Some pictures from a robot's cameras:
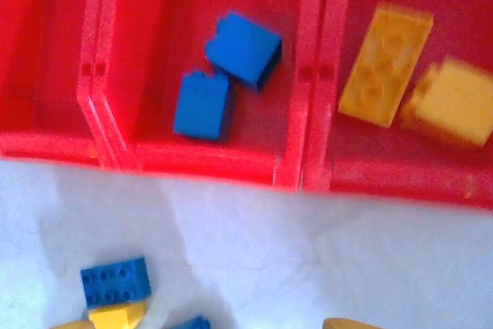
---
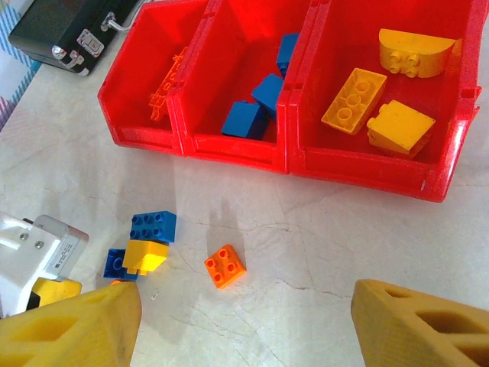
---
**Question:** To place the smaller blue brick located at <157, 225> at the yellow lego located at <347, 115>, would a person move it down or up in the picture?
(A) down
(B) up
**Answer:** B

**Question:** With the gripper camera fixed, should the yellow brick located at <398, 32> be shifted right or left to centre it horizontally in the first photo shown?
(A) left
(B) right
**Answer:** A

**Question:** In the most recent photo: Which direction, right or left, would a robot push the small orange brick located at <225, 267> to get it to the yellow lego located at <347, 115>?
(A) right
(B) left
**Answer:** A

